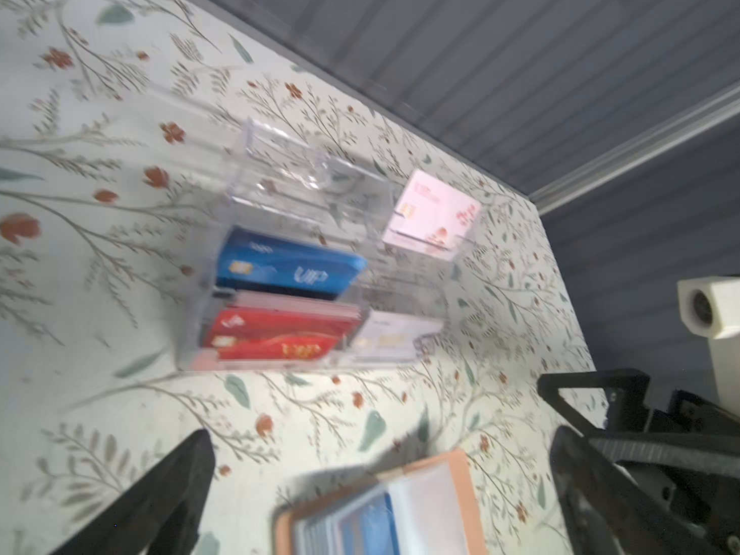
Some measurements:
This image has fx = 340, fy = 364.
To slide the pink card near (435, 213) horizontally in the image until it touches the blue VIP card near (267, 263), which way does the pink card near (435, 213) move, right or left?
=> Left
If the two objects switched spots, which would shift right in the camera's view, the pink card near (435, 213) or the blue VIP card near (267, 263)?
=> The blue VIP card
